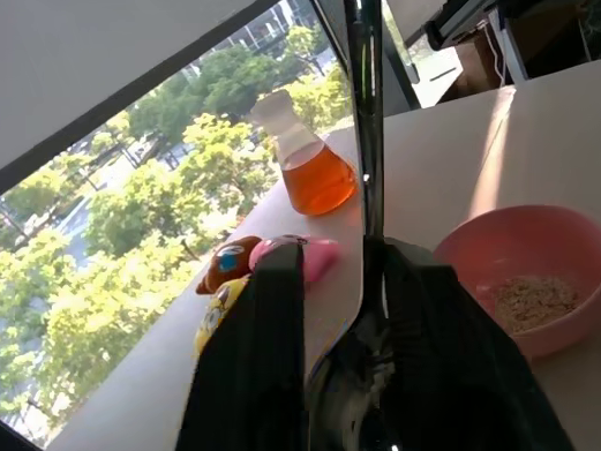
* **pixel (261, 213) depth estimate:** 73.8 centimetres
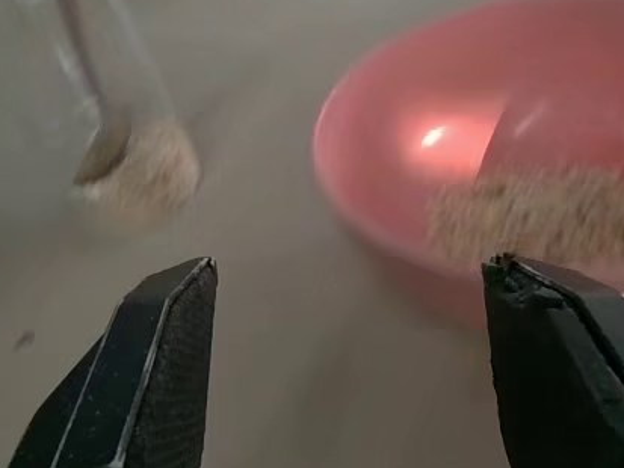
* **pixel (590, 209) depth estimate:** 19.8 centimetres
